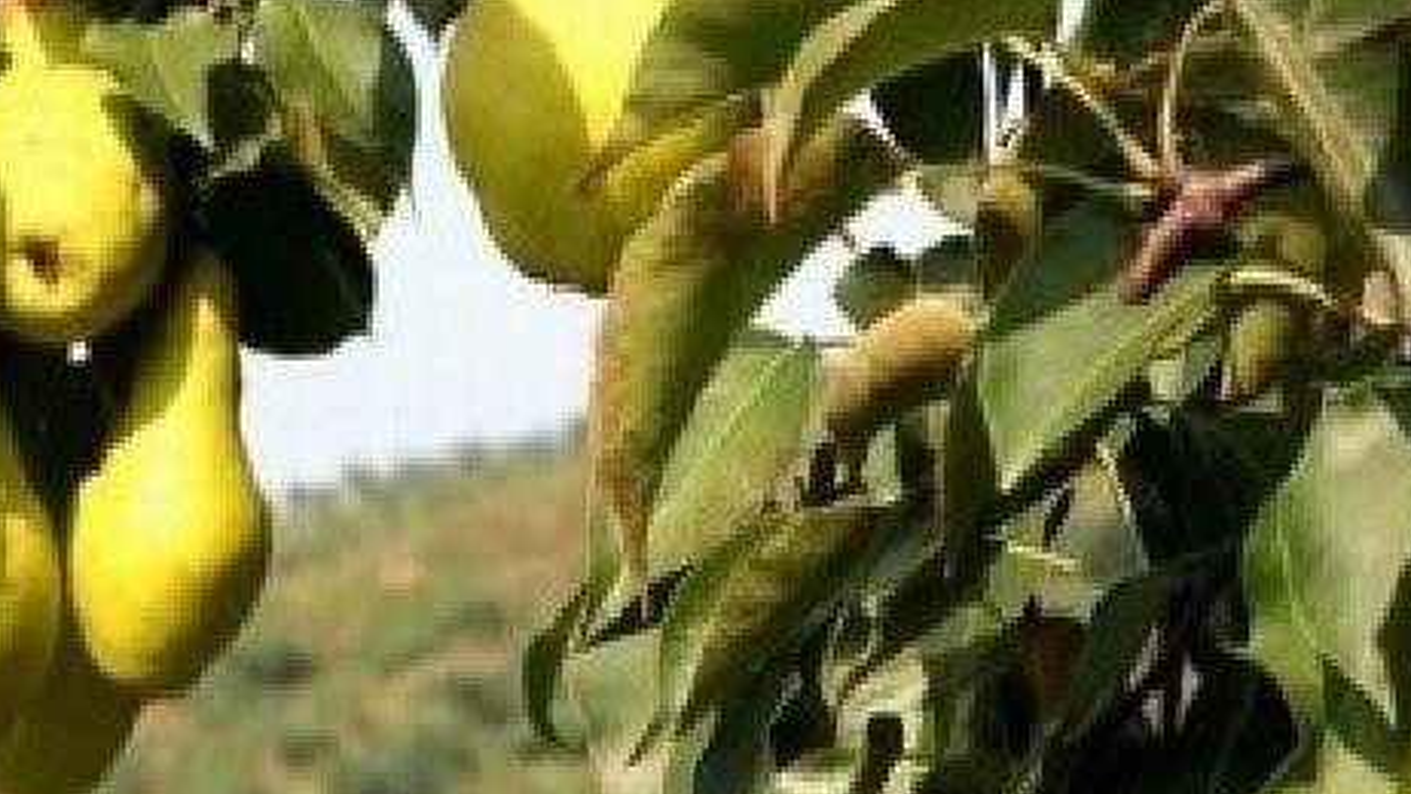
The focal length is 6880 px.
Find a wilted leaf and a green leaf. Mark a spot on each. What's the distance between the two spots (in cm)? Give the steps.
Wilted leaf: pixel (707, 297), depth: about 130.5 cm
Green leaf: pixel (1375, 560), depth: about 121.1 cm
Gap in the image plane: about 12.8 cm
Depth gap = 130.5 - 121.1 = 9.4 cm
Straight-line distance = sqrt(gap in the image plane^2 + depth gap^2) = sqrt(12.8^2 + 9.4^2) = 15.9 cm
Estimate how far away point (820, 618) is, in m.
1.349
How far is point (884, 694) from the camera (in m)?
1.342
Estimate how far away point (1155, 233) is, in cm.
128.0
